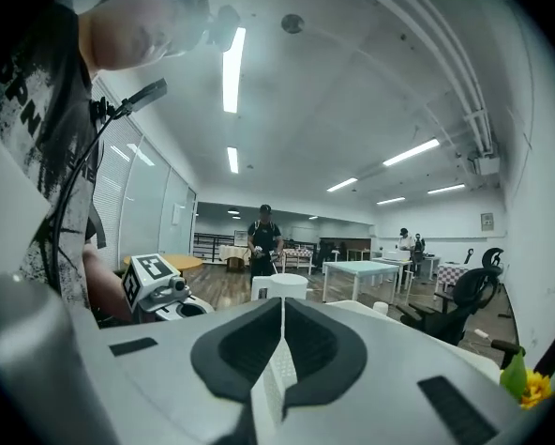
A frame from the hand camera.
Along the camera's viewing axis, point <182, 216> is 350.3 cm out.
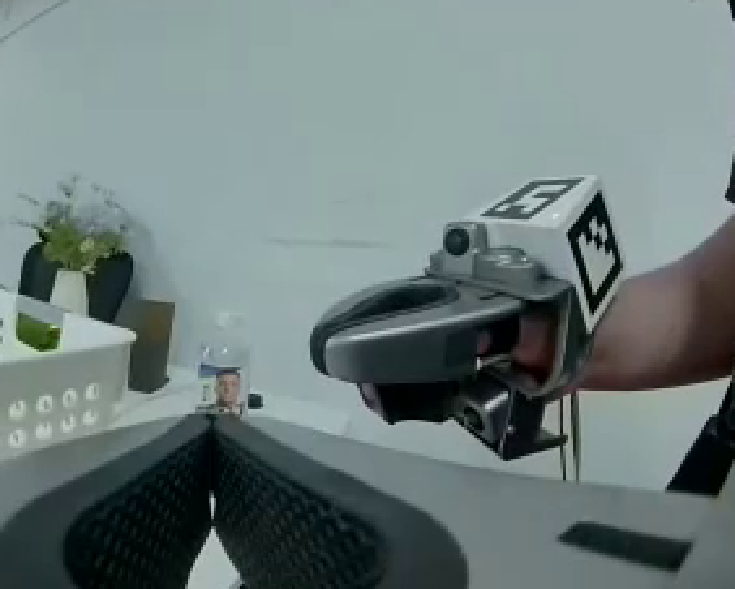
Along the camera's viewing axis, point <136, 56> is 104.6 cm out.
